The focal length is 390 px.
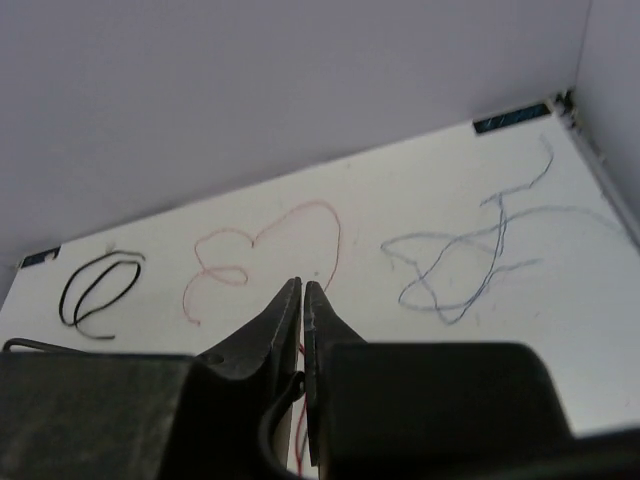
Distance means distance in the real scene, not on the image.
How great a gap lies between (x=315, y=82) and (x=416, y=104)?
0.534ft

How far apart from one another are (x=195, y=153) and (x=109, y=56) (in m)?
0.191

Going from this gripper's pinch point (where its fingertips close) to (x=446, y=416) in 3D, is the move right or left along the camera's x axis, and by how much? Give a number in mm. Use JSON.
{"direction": "right", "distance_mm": 16}

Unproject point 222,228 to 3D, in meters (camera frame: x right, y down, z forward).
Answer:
(-0.176, -0.031, 0.704)

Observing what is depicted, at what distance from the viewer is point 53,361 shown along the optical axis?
0.033 metres

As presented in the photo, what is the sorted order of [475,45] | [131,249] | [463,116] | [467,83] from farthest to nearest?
[131,249]
[463,116]
[467,83]
[475,45]

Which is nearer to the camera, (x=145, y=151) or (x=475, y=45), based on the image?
(x=475, y=45)

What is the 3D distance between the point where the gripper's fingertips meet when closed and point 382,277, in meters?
0.401

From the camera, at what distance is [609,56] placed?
48.4 centimetres

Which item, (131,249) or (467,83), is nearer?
(467,83)

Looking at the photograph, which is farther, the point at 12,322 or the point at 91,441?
the point at 12,322

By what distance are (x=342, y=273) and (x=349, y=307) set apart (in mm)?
55

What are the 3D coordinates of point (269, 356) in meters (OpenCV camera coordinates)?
(-0.010, 0.022, 0.077)

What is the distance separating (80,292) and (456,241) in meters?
0.693

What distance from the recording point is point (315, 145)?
0.670 m

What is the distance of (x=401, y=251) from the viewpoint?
550 millimetres

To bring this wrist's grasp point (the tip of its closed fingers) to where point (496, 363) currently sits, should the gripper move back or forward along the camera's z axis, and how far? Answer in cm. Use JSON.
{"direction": "back", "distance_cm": 11.6}

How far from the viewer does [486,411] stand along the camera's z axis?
0.031 metres

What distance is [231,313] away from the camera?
1.962ft

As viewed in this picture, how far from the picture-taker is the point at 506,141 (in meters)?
0.584

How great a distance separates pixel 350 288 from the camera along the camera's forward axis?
549mm

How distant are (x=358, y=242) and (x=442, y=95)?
26.1cm

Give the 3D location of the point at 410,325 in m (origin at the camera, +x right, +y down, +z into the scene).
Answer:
(0.113, 0.100, 0.491)

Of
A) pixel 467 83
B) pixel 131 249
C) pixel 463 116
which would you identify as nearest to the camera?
pixel 467 83

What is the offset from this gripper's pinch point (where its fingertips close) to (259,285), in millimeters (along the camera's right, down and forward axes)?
(-88, 45, 457)

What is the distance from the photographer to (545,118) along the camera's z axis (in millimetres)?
582

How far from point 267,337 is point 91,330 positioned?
728 mm
